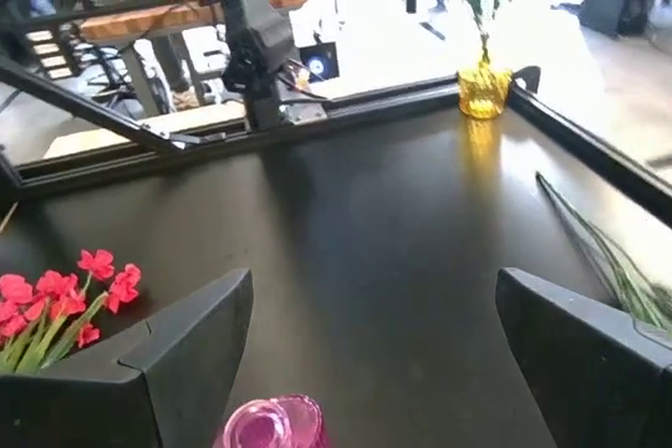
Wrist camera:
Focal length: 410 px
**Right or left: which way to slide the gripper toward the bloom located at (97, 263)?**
left

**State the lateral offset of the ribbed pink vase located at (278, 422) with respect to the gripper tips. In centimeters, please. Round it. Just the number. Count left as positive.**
5

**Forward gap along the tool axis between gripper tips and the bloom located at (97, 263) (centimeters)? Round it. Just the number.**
26

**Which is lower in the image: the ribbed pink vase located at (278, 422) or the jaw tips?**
the ribbed pink vase located at (278, 422)

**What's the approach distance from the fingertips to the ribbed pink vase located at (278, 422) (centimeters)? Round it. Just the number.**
6

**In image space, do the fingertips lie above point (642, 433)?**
yes

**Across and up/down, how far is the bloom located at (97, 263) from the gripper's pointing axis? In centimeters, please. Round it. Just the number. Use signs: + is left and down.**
[26, 12]

